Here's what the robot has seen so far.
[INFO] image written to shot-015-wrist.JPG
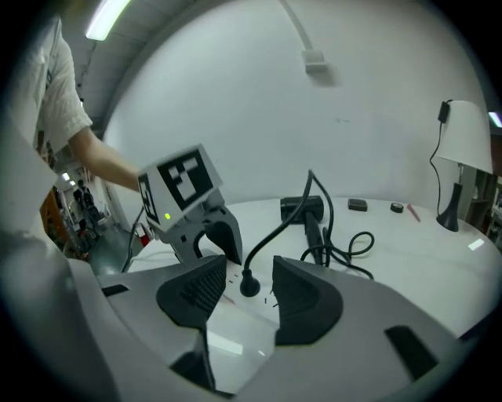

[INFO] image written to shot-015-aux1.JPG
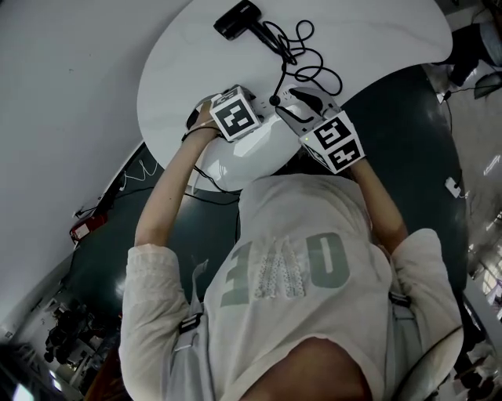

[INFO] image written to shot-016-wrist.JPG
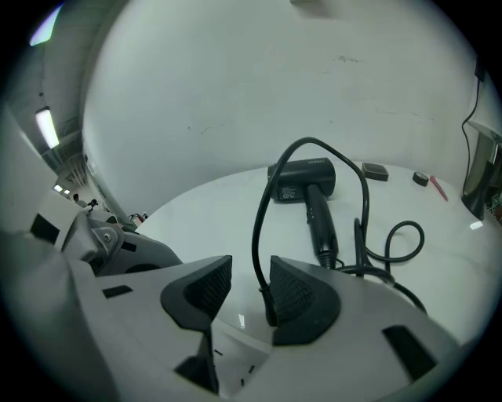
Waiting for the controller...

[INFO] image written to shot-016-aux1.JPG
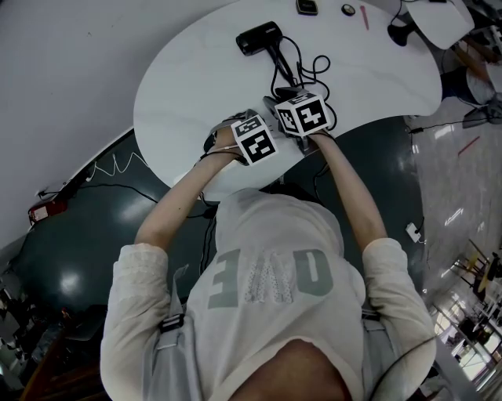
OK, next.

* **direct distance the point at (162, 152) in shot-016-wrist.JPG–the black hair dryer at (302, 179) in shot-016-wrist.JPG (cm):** 67.2
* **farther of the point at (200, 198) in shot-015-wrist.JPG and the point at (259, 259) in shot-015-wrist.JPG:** point at (259, 259) in shot-015-wrist.JPG
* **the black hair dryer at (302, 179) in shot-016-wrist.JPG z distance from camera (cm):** 18.3
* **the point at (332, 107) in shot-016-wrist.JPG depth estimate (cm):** 24.4
